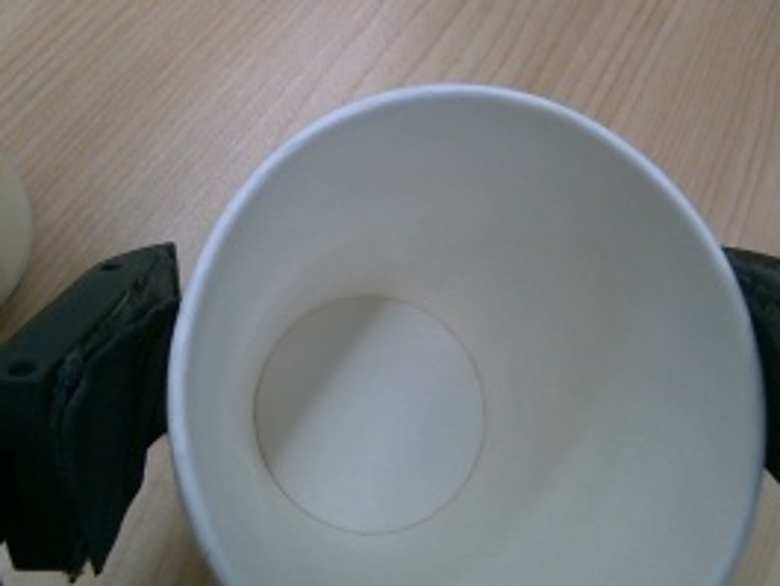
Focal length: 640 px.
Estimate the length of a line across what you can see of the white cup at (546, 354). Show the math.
Physical size ≈ 7.1 cm
Endpoints: (172, 354), (754, 354)
Size in pixels = 754 − 172 = 582 px
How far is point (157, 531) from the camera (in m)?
0.13
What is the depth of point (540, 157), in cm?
9.2
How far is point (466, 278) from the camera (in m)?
0.12
